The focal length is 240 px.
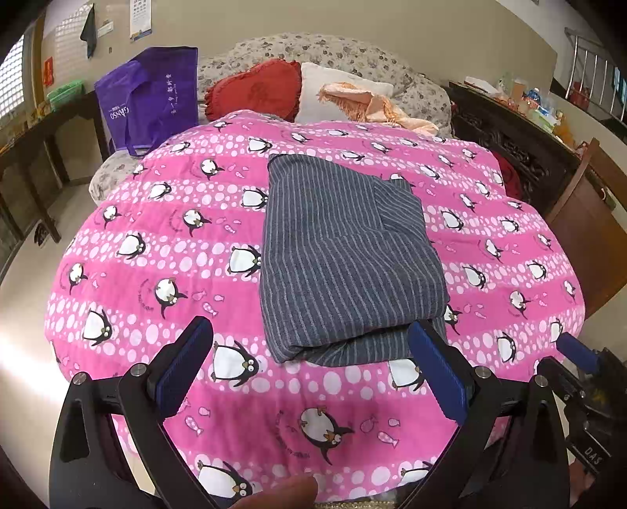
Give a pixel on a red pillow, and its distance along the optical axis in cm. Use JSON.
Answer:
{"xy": [255, 91], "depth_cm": 78.5}

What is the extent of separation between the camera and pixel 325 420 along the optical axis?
197 mm

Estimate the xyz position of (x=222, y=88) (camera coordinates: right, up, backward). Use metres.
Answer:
(-0.361, 0.686, -0.767)

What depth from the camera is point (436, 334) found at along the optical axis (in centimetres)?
9.3

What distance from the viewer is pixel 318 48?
78.3 cm

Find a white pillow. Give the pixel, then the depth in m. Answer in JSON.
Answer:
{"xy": [313, 80], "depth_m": 0.792}

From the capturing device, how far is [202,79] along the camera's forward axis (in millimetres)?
825

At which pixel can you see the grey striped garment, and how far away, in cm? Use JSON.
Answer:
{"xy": [341, 255], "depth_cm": 24.5}

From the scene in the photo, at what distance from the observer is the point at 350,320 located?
0.652 feet

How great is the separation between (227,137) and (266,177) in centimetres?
14.7

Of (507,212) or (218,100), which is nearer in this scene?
(507,212)

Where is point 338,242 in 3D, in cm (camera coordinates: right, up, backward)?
(3.1, 1.5, -26.8)

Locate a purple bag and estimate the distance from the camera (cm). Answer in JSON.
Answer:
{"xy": [151, 93], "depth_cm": 47.3}

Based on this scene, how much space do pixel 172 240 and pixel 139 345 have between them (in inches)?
6.54

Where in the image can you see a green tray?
[65, 91]

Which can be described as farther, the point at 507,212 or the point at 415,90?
the point at 415,90

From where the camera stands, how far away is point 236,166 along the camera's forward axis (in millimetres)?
440

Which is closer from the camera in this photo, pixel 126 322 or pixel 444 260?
pixel 126 322

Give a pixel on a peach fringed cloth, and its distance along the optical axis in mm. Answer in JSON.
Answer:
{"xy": [372, 105], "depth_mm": 743}

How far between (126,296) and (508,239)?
2.328ft

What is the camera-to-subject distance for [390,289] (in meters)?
0.211

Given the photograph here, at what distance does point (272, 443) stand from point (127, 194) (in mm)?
487

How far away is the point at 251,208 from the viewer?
39.0cm
